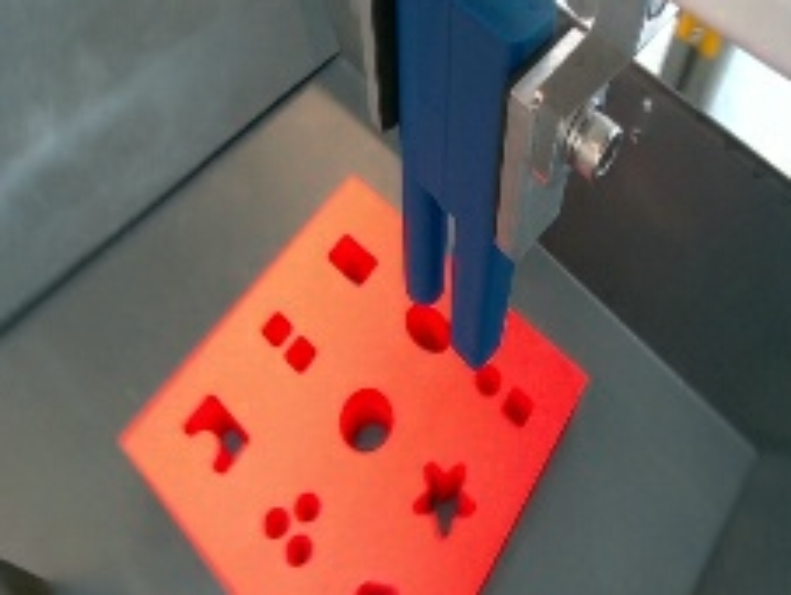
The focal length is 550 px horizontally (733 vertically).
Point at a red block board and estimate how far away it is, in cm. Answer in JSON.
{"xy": [327, 453], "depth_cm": 36.3}
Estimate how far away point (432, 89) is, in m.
0.131
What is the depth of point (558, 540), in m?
0.391
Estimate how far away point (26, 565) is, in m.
0.375
